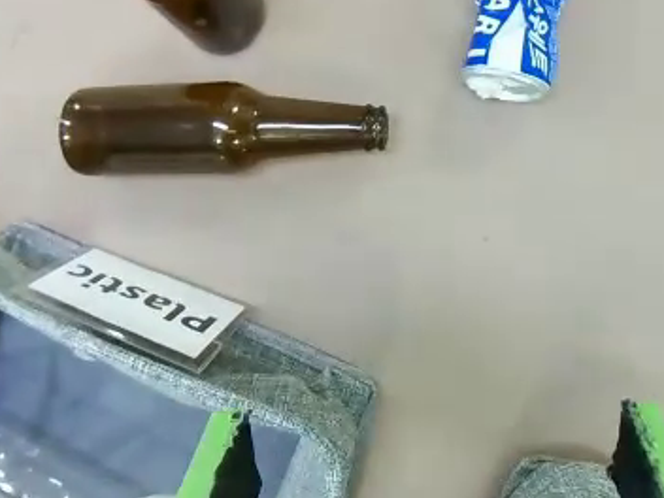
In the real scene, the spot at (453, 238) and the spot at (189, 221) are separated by 0.165 m, point to point.
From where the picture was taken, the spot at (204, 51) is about 0.428 m away.
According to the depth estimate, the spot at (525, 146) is 0.397 m from the camera.
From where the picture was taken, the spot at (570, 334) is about 0.390 m away.
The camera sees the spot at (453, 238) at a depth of 0.402 m.
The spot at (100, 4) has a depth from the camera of 0.440 m.
